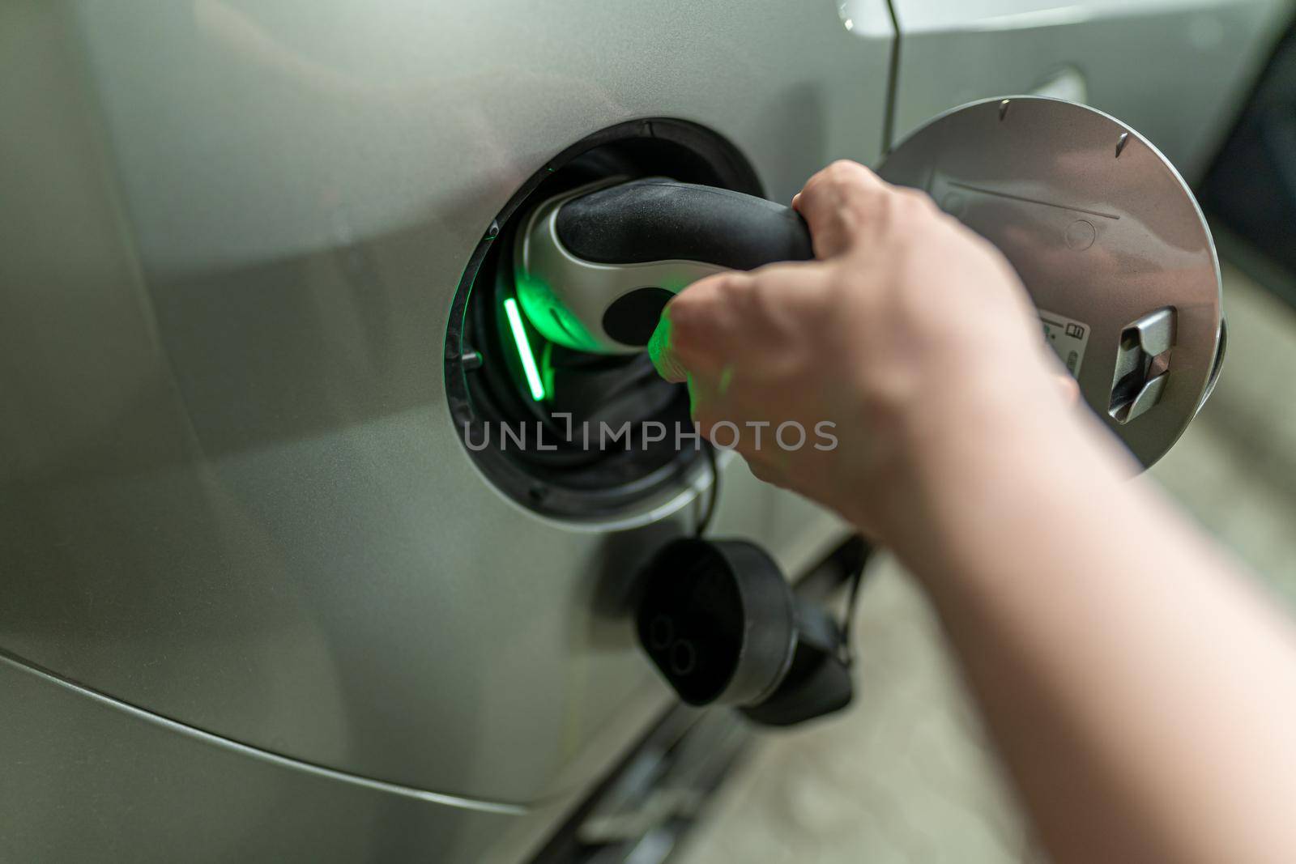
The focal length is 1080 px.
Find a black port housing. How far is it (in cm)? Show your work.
Position in the image: (577, 378)
Edges: (538, 511), (632, 122)
Apparent size = sqrt((632 - 538)**2 + (511 - 122)**2) = 400 px
Physical size ~ 18.1 cm
Depth = focal length * physical size / apparent size = 1080 * 18.1 / 400 = 48.9 cm
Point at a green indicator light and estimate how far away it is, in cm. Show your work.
Position in the image: (524, 350)
Edges: (509, 298), (541, 401)
Apparent size = sqrt((541 - 509)**2 + (401 - 298)**2) = 108 px
Physical size ~ 4.8 cm
Depth = focal length * physical size / apparent size = 1080 * 4.8 / 108 = 48.0 cm
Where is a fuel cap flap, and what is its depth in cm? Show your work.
Position in the image: (1089, 248)
Edges: (975, 104), (1203, 402)
Apparent size = sqrt((1203 - 975)**2 + (402 - 104)**2) = 375 px
Physical size ~ 14.6 cm
Depth = focal length * physical size / apparent size = 1080 * 14.6 / 375 = 42.0 cm
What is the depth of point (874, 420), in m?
0.299
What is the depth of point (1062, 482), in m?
0.284
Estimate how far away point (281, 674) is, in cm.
41.7
